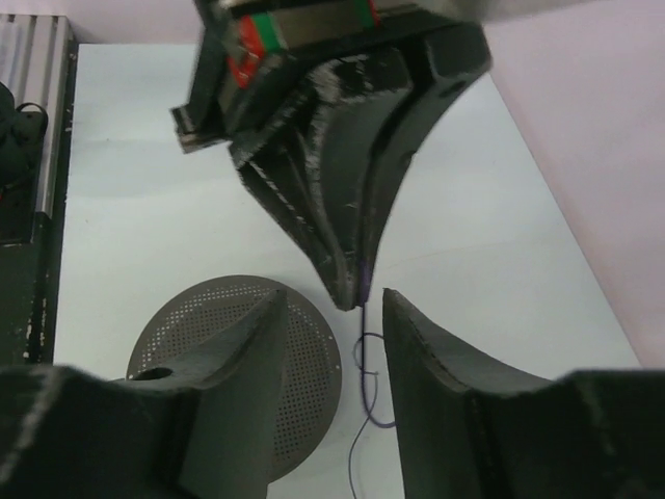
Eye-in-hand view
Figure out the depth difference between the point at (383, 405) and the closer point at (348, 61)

Roughly 37.1 cm

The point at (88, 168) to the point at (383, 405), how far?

Roughly 48.0 cm

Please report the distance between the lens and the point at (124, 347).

Roughly 44.5 cm

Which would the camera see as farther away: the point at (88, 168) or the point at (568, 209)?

The point at (568, 209)

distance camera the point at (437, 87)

Roughly 10.7 cm

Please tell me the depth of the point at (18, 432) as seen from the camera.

Roughly 3.2 cm

